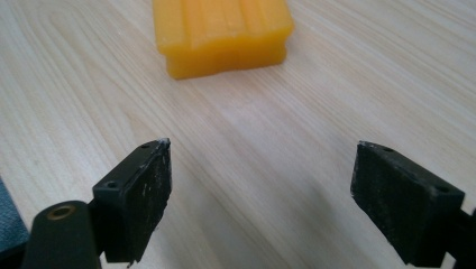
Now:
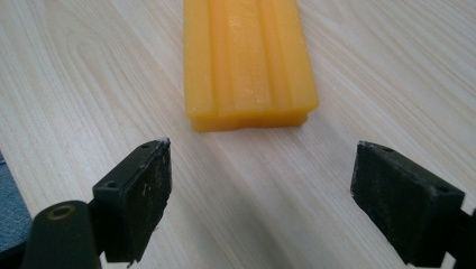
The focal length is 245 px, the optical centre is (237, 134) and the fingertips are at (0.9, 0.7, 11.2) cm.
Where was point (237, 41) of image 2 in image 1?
out of view
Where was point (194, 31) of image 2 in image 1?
out of view
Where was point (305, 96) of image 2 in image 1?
[278, 15]
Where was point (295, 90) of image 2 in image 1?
[265, 6]
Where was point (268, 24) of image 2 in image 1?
out of view
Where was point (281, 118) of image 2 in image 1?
[258, 49]
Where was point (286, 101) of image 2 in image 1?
[259, 22]
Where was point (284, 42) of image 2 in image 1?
out of view
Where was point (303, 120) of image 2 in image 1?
[283, 55]
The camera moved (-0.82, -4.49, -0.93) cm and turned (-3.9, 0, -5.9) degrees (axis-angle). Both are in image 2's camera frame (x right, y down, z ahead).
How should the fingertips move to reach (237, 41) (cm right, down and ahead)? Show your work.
In image 1: out of view, so can't triangulate
Depth ≈ 14.1 cm
Right of the camera = (x − centre x) × depth / focal length = (237 − 237) × 14.1 / 245 = 0.0 cm
Down from the camera = (y − centre y) × depth / focal length = (41 − 134) × 14.1 / 245 = -5.4 cm
From the fingertips = (right, down, depth) − fingertips = (0.0, -5.4, 14.1) − (0.9, 0.7, 11.2) = (-0.9, -6.1, 2.9) cm
If I closed now, would that point be between the fingertips? no
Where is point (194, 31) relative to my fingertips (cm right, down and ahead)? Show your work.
In image 1: out of view, so can't triangulate
Depth ≈ 14.2 cm
Right of the camera = (x − centre x) × depth / focal length = (194 − 237) × 14.2 / 245 = -2.5 cm
Down from the camera = (y − centre y) × depth / focal length = (31 − 134) × 14.2 / 245 = -6.0 cm
From the fingertips = (right, down, depth) − fingertips = (-2.5, -6.0, 14.2) − (0.9, 0.7, 11.2) = (-3.4, -6.7, 3.0) cm
If I closed now, would that point be between the fingertips? no
